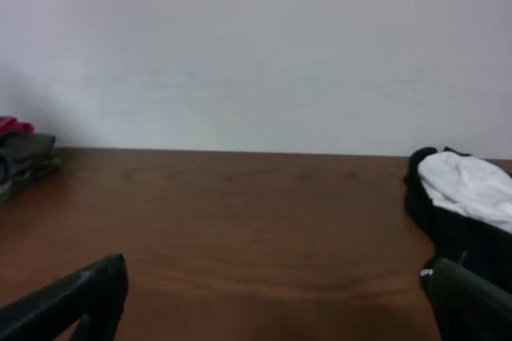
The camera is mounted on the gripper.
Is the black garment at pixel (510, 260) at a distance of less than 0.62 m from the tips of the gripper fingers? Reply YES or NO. YES.
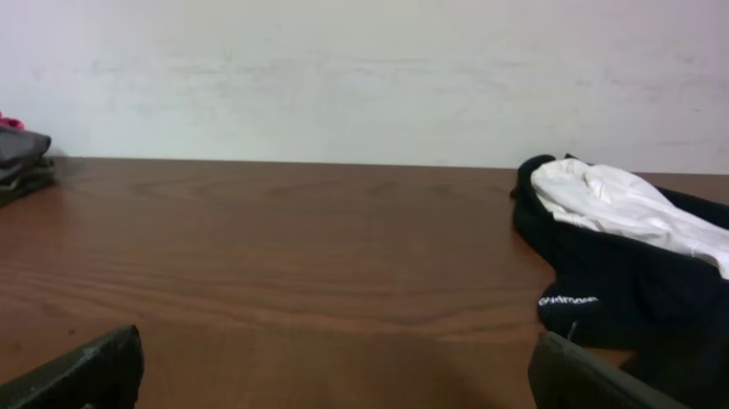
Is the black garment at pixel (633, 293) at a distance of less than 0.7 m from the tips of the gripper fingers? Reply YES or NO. YES.
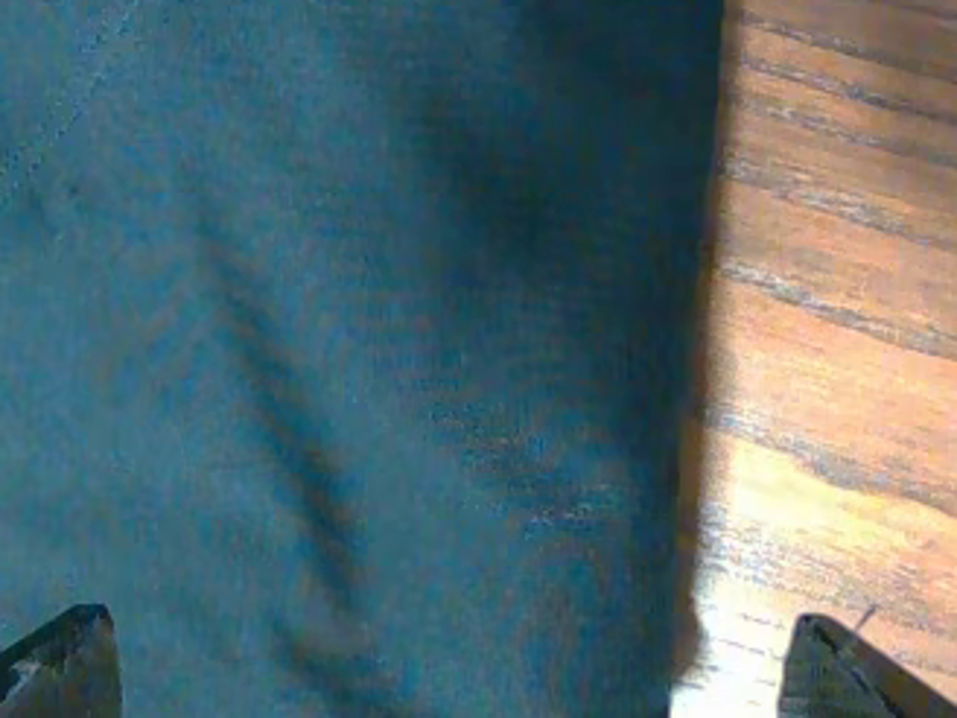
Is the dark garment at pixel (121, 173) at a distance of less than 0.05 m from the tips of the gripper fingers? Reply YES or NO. NO.
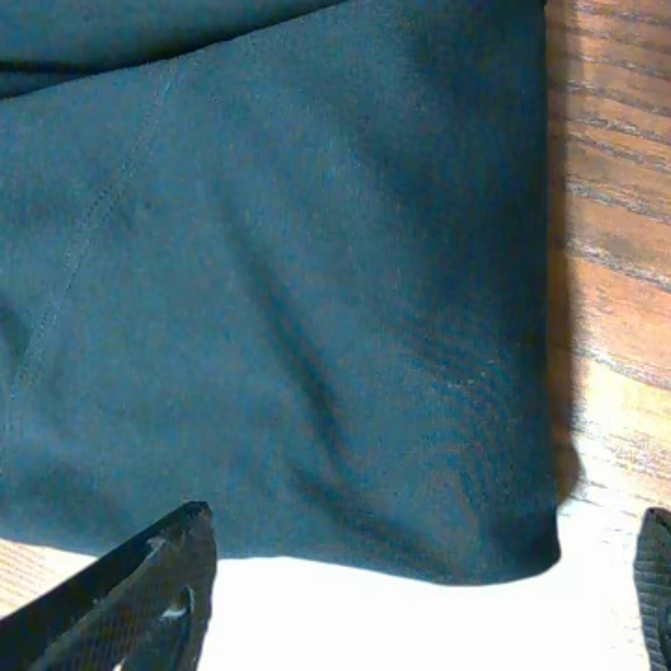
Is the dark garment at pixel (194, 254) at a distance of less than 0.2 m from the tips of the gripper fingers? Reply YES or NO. YES.
